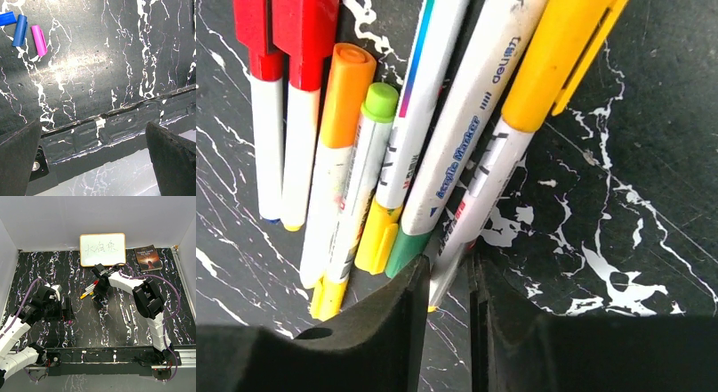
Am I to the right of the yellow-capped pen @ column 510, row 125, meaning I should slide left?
No.
